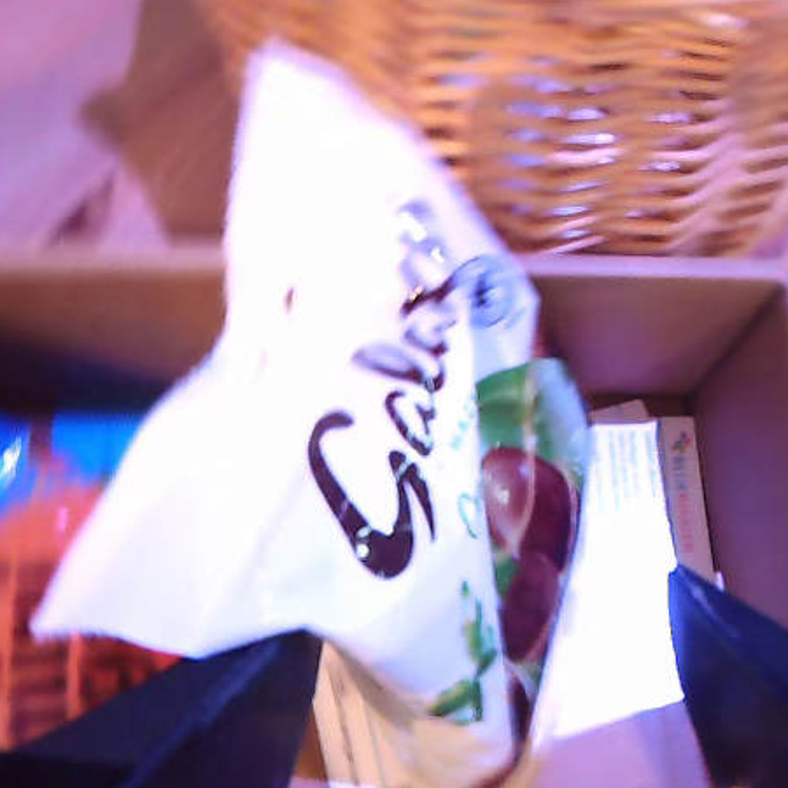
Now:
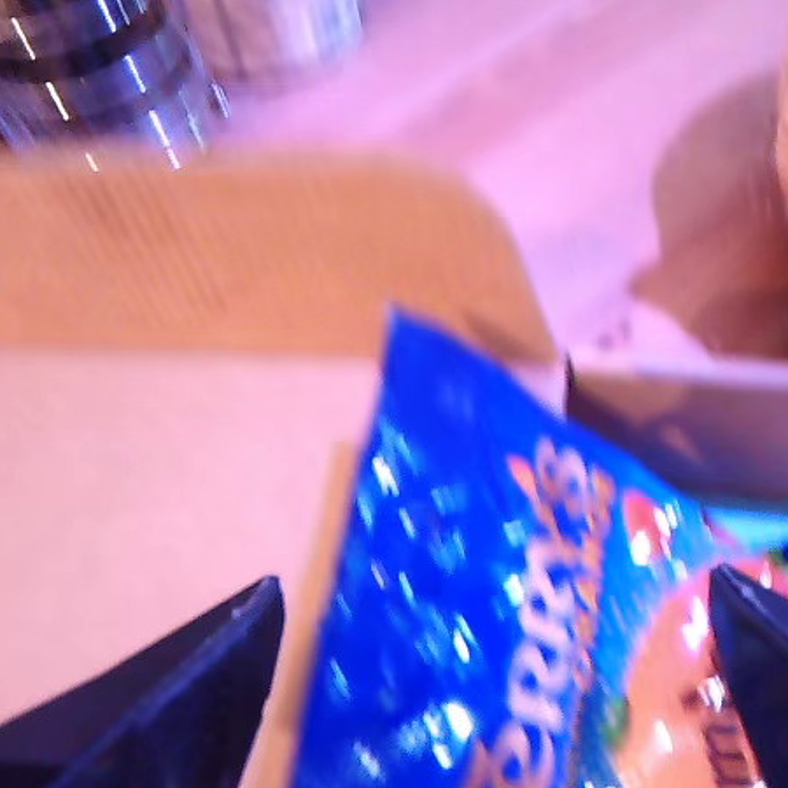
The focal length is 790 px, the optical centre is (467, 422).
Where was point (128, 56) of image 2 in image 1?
out of view
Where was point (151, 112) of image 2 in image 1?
out of view
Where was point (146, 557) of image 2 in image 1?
out of view
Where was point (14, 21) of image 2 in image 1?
out of view
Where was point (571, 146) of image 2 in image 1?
out of view
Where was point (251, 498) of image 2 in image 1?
out of view
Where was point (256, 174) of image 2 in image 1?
out of view
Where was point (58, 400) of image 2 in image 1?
out of view
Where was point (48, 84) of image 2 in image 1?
out of view
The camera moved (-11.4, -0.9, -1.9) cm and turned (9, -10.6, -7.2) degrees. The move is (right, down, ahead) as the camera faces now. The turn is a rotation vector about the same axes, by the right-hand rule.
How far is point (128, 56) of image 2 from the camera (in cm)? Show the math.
In image 1: out of view, so can't triangulate
Depth by eye: about 29.4 cm
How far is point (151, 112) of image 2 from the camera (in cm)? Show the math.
In image 1: out of view, so can't triangulate
Depth by eye: about 31.2 cm
